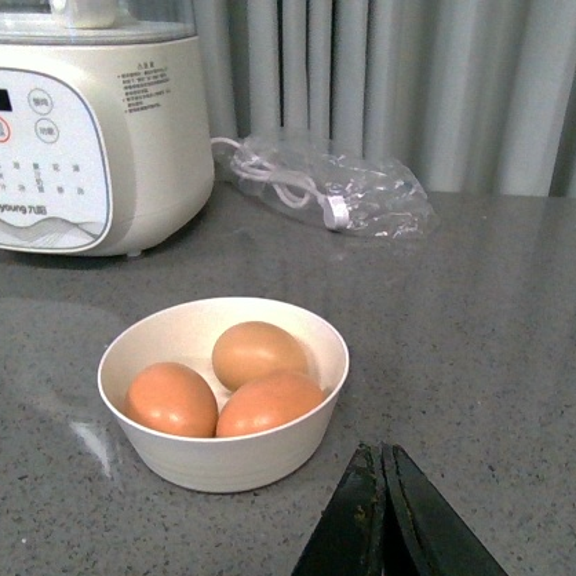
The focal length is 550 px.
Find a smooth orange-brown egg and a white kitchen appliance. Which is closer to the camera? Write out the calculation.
Smooth orange-brown egg: pixel (170, 398), depth: about 24.4 cm
White kitchen appliance: pixel (55, 113), depth: about 37.1 cm
Comparison: 24.4 < 37.1
Answer: smooth orange-brown egg
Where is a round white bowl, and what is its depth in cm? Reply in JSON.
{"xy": [181, 334], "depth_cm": 30.4}
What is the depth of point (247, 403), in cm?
24.1
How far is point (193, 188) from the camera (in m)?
0.484
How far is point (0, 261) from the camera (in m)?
0.460
